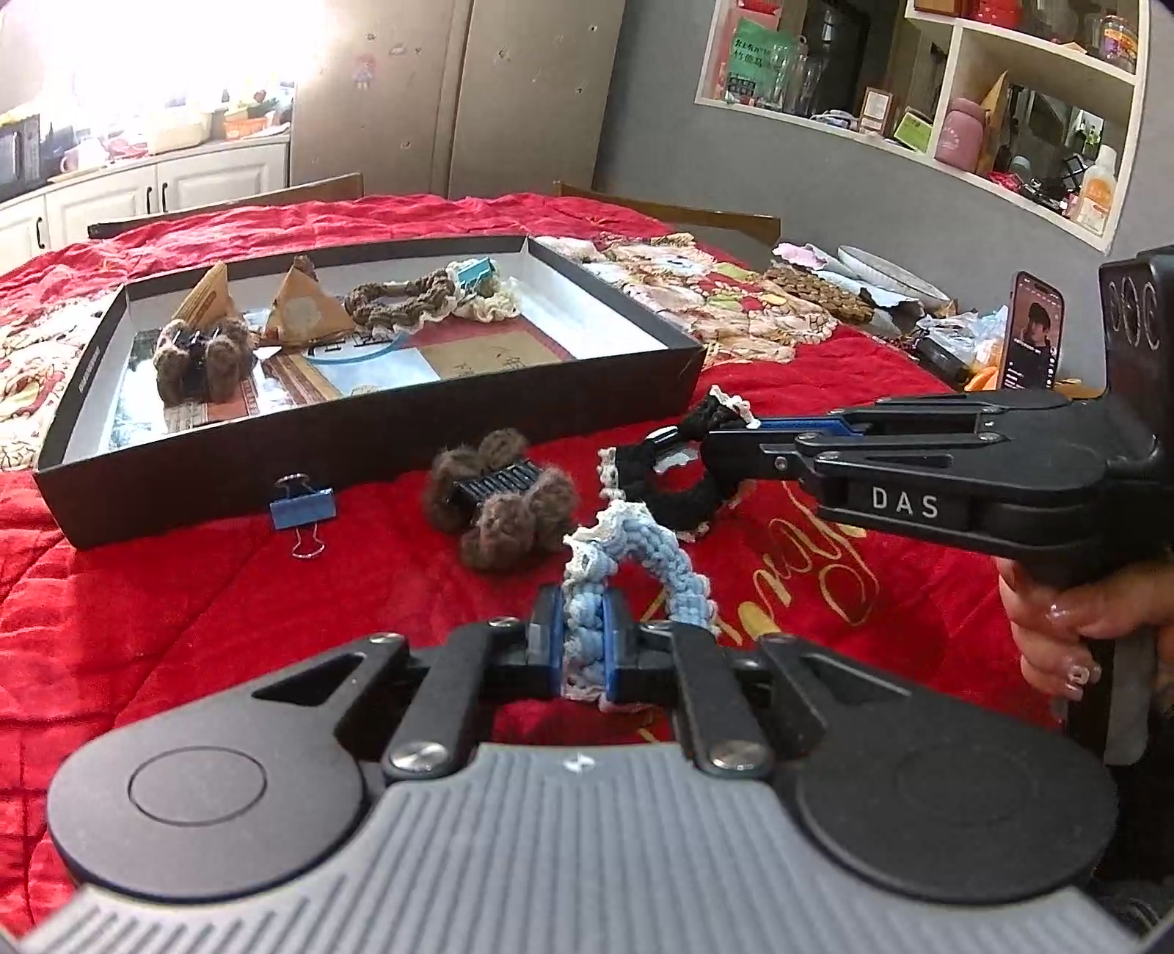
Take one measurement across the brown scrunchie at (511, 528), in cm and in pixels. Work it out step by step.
Real size ≈ 5.3 cm
Edges: (434, 526), (567, 475)
Size in the image = √((567 - 434)² + (526 - 475)²) = 142 px
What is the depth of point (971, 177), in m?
0.669
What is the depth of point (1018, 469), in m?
0.106
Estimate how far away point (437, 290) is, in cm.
30.5
